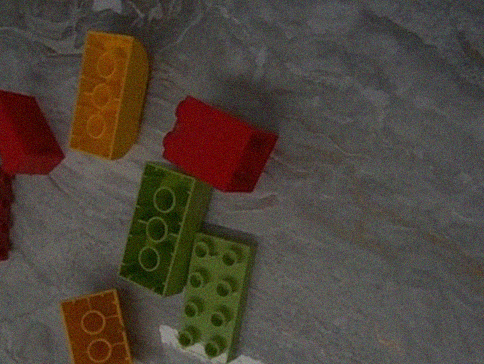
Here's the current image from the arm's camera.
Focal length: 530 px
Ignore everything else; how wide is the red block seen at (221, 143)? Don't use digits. thirty-two millimetres
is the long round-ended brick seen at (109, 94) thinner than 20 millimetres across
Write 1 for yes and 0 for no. 0
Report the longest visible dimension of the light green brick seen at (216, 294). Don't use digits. sixty-one millimetres
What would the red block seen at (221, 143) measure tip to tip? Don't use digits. forty-eight millimetres
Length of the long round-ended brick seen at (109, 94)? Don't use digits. sixty-four millimetres
